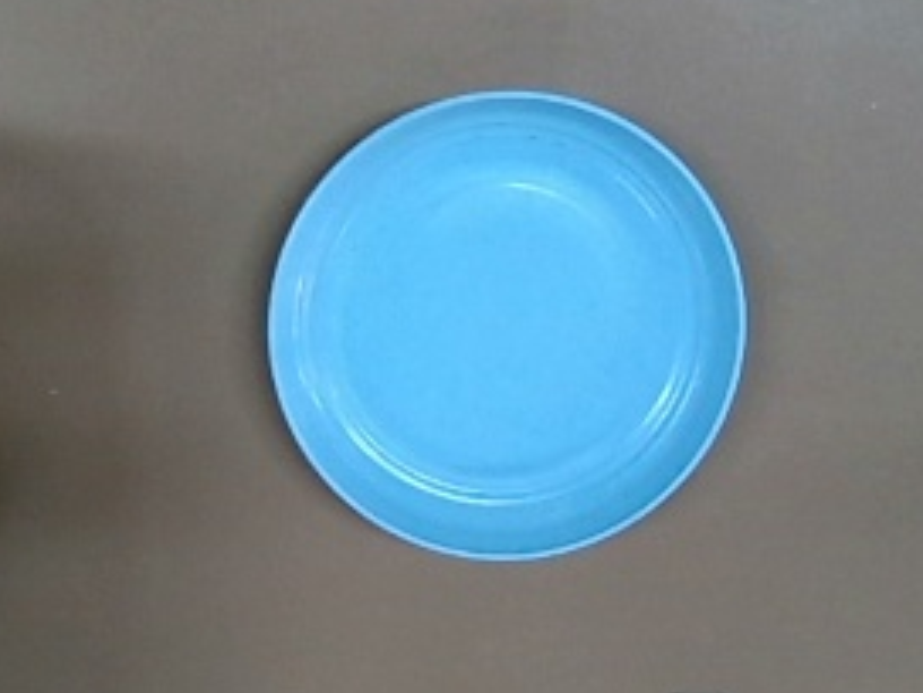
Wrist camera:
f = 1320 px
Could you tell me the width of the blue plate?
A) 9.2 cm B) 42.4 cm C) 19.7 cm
C)
